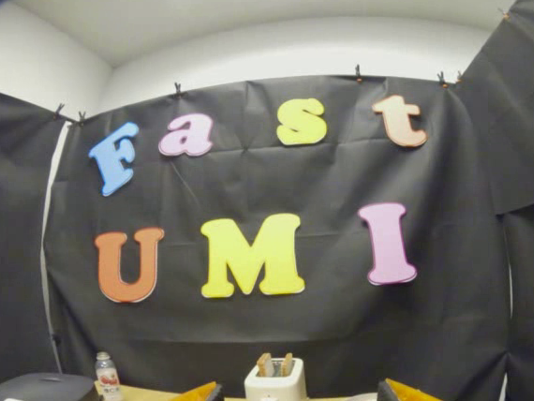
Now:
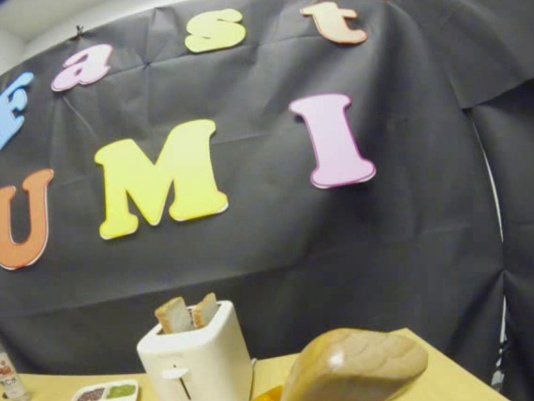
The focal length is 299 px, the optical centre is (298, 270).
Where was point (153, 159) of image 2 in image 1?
[249, 241]
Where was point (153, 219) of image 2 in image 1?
[246, 290]
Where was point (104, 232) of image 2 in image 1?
[205, 292]
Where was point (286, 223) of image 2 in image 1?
[345, 306]
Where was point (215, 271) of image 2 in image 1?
[288, 335]
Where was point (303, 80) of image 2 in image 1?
[371, 184]
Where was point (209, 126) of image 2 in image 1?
[295, 220]
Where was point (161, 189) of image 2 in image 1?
[254, 268]
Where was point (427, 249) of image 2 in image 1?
[447, 333]
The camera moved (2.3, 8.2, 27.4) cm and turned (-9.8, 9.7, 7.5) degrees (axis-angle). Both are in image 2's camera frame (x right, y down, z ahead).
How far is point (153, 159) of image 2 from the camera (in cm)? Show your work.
Same point in image 1: (249, 241)
Lens distortion: too large to triangulate
Depth by eye ≈ 68.2 cm
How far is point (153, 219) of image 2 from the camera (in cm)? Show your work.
Same point in image 1: (246, 290)
Lens distortion: too large to triangulate
Depth by eye ≈ 68.4 cm
